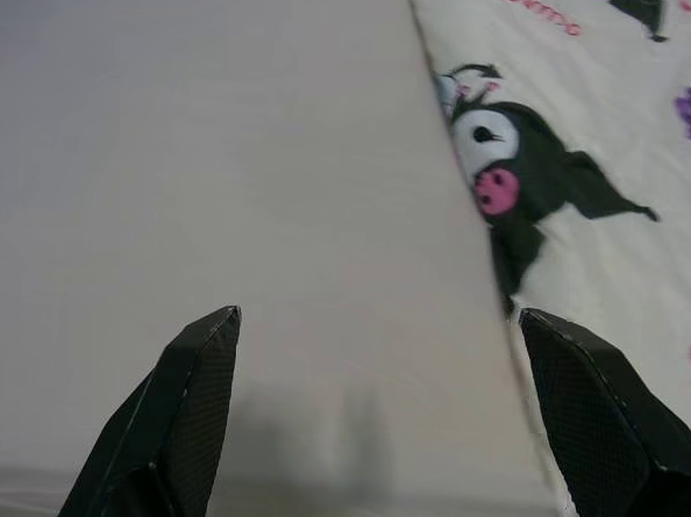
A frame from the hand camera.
Please tell me the depth of the point at (145, 202) as seen from the camera. Answer in inches.
15.6 inches.
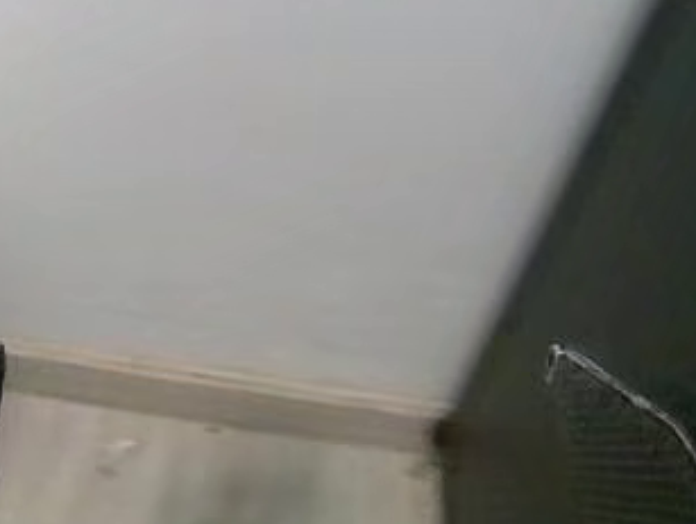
Please tell me the depth of the point at (245, 423) as seen from the camera. Answer in inches.
33.8 inches.
